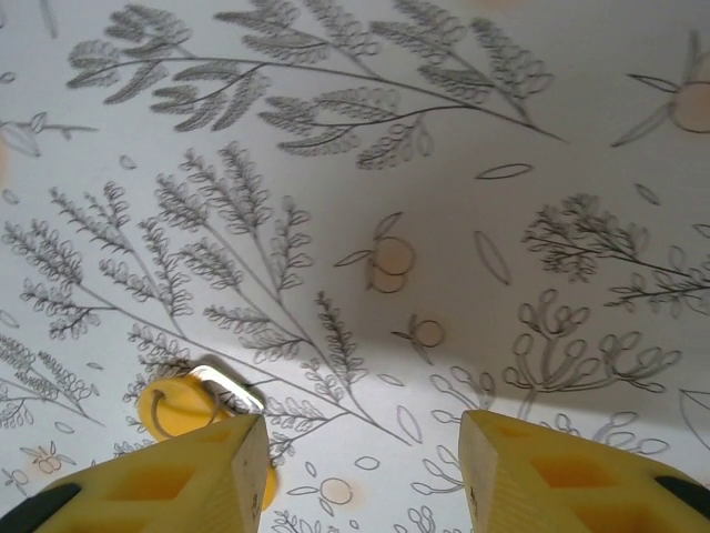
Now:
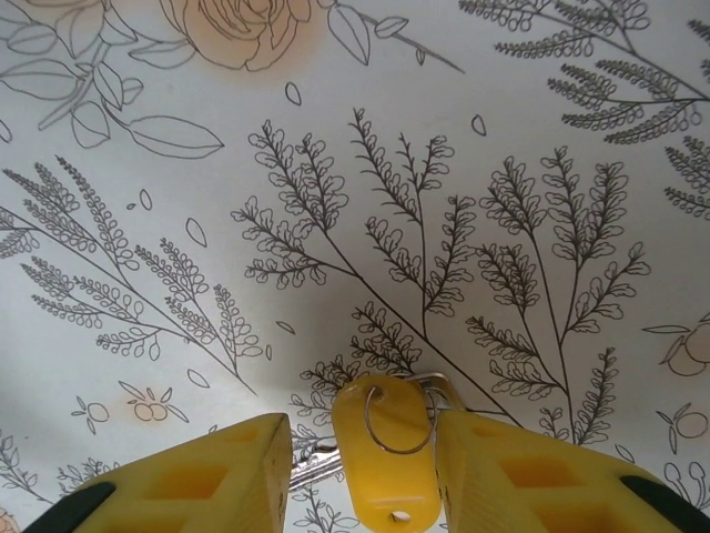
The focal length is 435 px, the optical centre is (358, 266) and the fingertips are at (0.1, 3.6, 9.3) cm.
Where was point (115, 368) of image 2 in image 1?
[13, 438]
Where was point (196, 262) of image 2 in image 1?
[19, 340]
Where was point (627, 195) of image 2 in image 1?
[255, 164]
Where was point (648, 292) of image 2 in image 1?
[319, 233]
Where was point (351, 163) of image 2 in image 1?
[68, 228]
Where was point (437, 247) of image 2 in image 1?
[152, 264]
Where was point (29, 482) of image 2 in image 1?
out of view
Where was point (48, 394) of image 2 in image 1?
out of view
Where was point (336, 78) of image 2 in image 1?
[28, 173]
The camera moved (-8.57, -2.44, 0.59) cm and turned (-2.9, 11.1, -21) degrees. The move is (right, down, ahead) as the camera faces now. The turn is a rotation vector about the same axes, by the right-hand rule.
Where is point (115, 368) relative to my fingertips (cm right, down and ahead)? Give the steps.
Same point in image 1: (13, 438)
Lens distortion: small
Corrected for the turn = (13, 438) rotated by (2.9, -11.1, 21) degrees = (-191, 269)
Shift in x = -191 - 115 = -306 px
Pixels from centre = -191 - 358 = -549 px
Depth = (focal length * move right - pixels from centre * move ahead) / shift = (435 * (-8.57) - (-549) * 0.59) / (-306) = (-3727.95 - (-323.91)) / (-306) = -3404.04 / (-306) = 11.1 cm
Right of the camera = (x - centre x) * depth / focal length = (115 - 358) * 11.1 / 435 = -6.2 cm
Down from the camera = (y - centre y) * depth / focal length = (368 - 266) * 11.1 / 435 = 2.6 cm
Offset = (right, down, depth) - fingertips = (-6.2, 2.6, 11.1) - (0.1, 3.6, 9.3) = (-6.3, -1.0, 1.8) cm
Between the fingers? no
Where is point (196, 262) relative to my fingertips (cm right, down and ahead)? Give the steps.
Same point in image 1: (19, 340)
Lens distortion: small
Corrected for the turn = (19, 340) rotated by (2.9, -11.1, 21) degrees = (-142, 161)
Shift in x = -142 - 196 = -338 px
Pixels from centre = -142 - 358 = -500 px
Depth = (focal length * move right - pixels from centre * move ahead) / shift = (435 * (-8.57) - (-500) * 0.59) / (-338) = (-3727.95 - (-295)) / (-338) = -3432.95 / (-338) = 10.2 cm
Right of the camera = (x - centre x) * depth / focal length = (196 - 358) * 10.2 / 435 = -3.8 cm
Down from the camera = (y - centre y) * depth / focal length = (262 - 266) * 10.2 / 435 = -0.1 cm
Offset = (right, down, depth) - fingertips = (-3.8, -0.1, 10.2) - (0.1, 3.6, 9.3) = (-3.9, -3.7, 0.9) cm
Between the fingers? no
